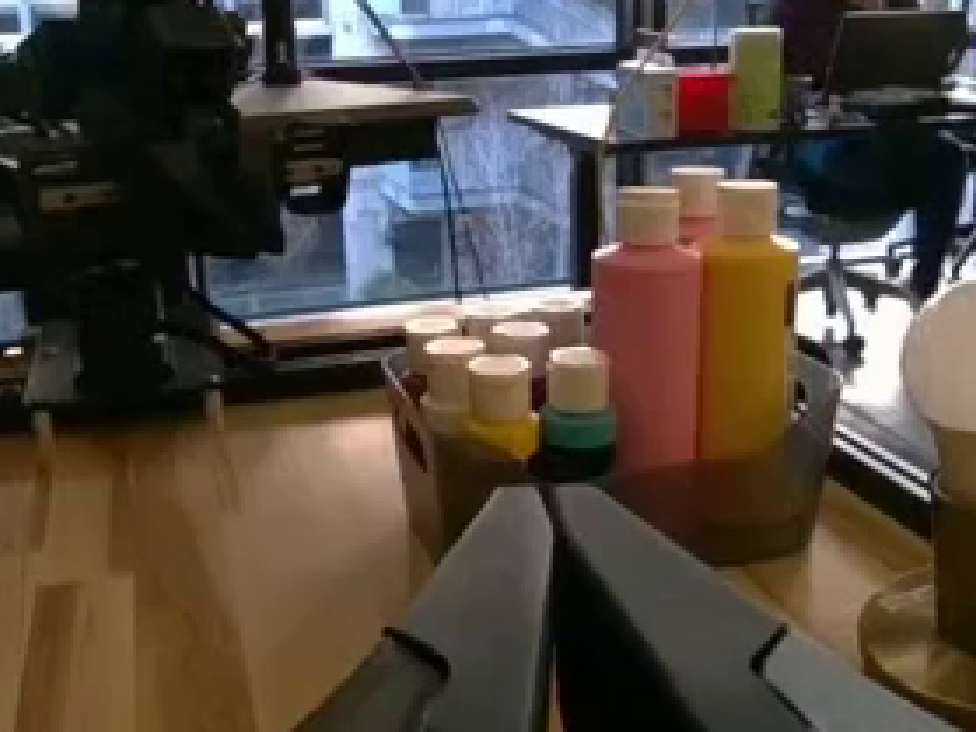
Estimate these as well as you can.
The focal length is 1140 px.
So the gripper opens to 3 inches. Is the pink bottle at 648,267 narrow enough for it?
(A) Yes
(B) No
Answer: (A) Yes
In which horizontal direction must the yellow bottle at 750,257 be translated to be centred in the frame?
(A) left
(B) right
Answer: (A) left
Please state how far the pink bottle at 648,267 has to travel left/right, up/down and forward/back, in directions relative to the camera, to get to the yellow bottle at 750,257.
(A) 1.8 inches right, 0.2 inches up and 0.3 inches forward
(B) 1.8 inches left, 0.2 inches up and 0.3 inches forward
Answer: (A) 1.8 inches right, 0.2 inches up and 0.3 inches forward
